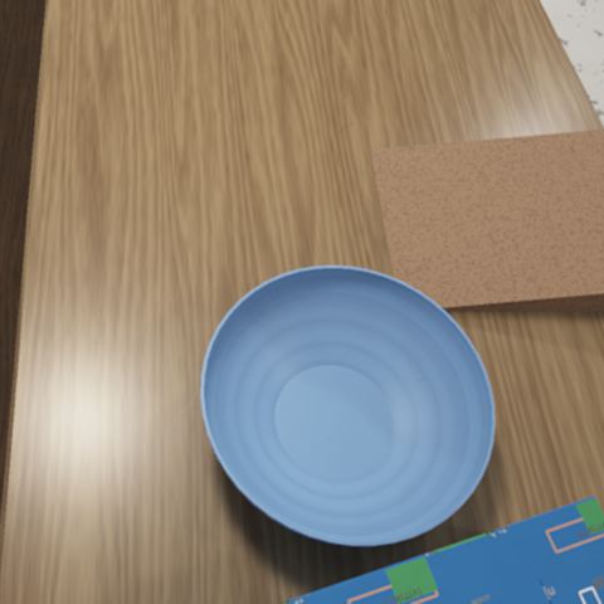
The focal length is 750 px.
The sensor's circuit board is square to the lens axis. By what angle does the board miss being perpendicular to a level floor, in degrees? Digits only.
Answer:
58
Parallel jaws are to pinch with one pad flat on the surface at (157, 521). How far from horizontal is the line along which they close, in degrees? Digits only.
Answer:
90
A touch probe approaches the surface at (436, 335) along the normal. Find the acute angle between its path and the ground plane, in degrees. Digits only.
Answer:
34
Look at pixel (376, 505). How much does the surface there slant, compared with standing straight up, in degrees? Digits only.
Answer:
57
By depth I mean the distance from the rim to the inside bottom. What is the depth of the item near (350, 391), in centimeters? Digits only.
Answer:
2.9
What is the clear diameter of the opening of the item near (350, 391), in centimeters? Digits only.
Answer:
11.0
